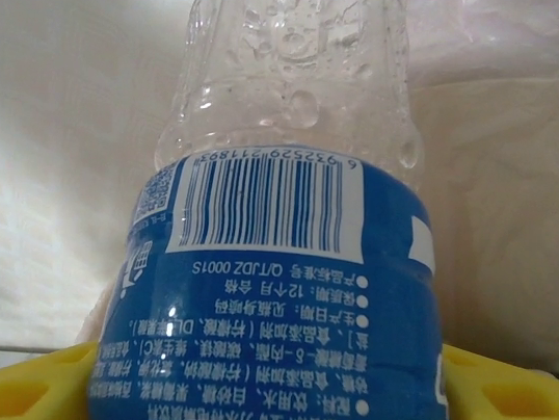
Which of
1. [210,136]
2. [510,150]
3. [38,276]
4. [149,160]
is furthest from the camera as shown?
[38,276]

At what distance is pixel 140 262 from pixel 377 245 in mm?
41

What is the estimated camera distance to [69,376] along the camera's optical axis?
0.232 feet

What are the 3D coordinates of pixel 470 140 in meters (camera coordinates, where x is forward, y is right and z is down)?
(0.229, 0.105, -0.038)

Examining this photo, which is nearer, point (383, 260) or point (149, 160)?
point (383, 260)

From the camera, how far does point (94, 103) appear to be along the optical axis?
27.3cm

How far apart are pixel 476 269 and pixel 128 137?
0.261 metres

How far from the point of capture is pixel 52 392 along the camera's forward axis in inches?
2.59

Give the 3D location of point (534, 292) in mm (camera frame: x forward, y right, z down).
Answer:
(266, 162, 53)

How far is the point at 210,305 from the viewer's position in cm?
6.2

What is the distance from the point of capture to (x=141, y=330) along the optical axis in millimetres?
65

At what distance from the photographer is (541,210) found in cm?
23.3

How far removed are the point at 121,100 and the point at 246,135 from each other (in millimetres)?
213

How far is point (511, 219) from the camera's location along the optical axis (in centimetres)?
24.8

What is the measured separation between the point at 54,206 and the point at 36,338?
345 millimetres

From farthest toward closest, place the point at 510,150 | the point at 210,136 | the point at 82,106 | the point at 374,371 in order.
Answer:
the point at 82,106 → the point at 510,150 → the point at 210,136 → the point at 374,371

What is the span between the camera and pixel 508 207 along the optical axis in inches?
9.61

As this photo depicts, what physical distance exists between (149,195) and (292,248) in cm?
3.3

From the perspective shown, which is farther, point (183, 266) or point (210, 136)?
point (210, 136)

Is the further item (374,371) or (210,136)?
(210,136)

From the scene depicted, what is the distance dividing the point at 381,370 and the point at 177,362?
30 mm

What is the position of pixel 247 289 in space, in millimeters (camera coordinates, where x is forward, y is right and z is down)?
(62, -5, 12)

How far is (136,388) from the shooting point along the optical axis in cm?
6.1
